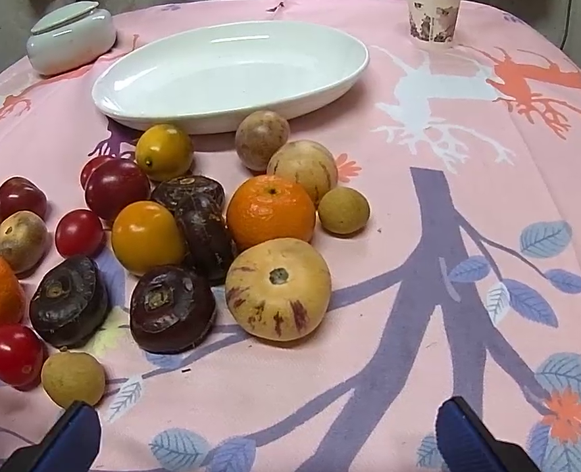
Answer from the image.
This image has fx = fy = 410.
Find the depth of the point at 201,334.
Approx. 17.3 cm
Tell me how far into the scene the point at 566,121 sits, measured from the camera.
Approx. 29.6 cm
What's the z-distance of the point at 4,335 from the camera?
Approx. 15.4 cm
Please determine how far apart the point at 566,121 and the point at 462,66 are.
Approx. 13.3 cm
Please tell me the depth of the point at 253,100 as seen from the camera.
Approx. 33.5 cm
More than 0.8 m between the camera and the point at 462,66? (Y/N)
N
